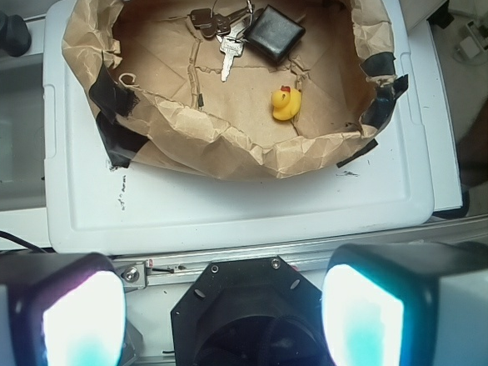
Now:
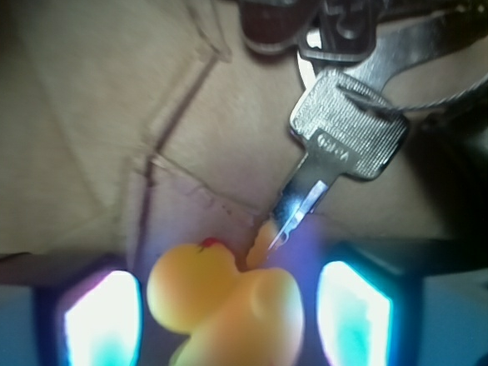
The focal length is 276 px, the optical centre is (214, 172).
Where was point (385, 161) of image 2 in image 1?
[241, 50]
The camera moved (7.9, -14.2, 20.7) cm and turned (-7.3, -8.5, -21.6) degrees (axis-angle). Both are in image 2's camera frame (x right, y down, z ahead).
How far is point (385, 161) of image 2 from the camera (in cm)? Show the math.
In image 1: (241, 50)
Lens distortion: too large to triangulate
Depth by eye ≈ 7.1 cm
